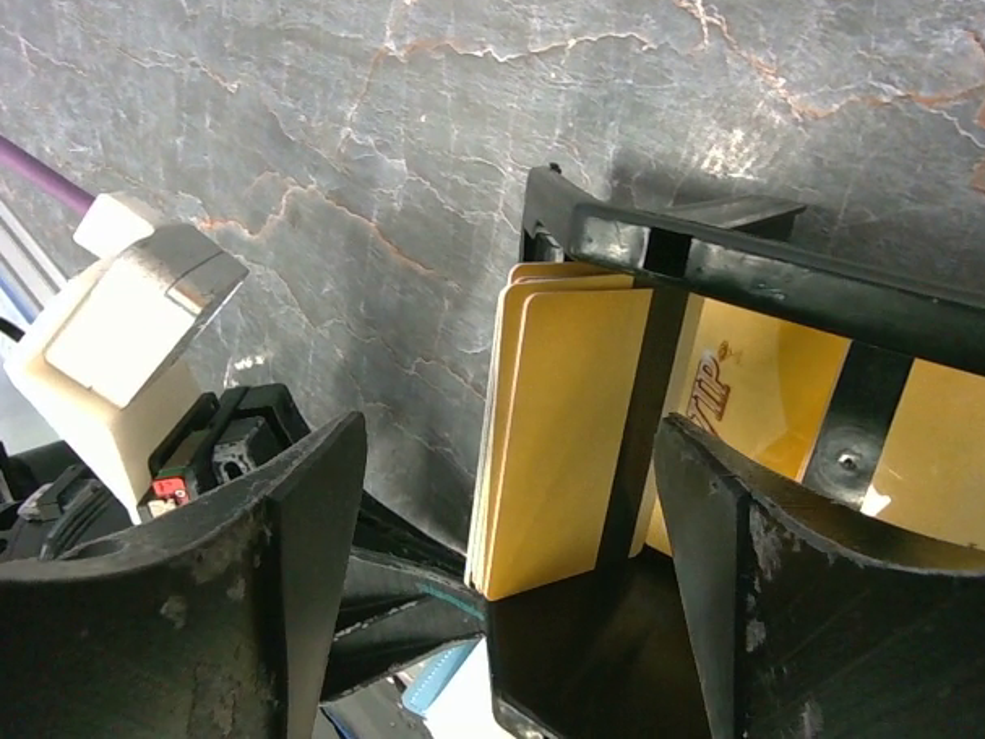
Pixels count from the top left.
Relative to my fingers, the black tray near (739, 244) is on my right.
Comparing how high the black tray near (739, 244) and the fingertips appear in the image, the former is higher.
